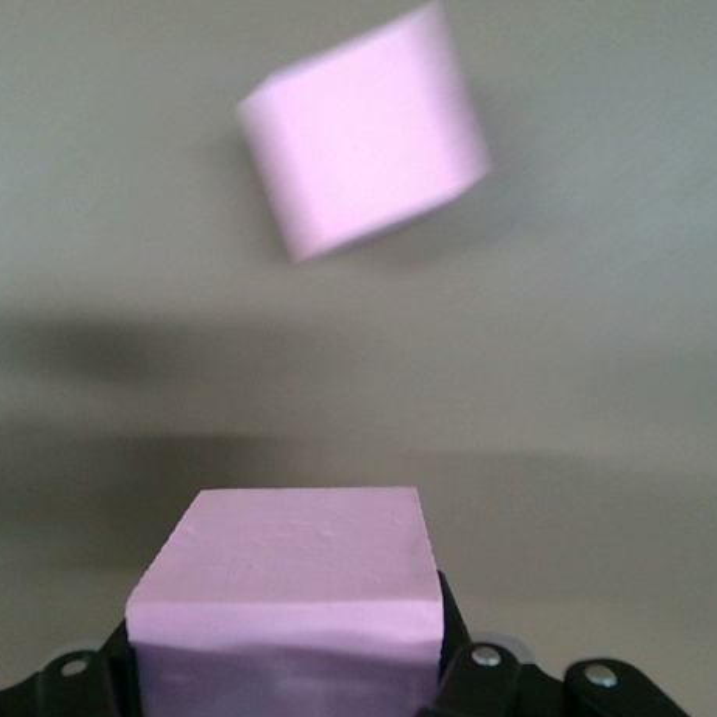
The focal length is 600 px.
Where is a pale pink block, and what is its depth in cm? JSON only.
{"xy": [362, 132], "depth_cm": 20.4}
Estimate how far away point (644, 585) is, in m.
0.292
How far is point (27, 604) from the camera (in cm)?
31.3
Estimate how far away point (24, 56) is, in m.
0.262
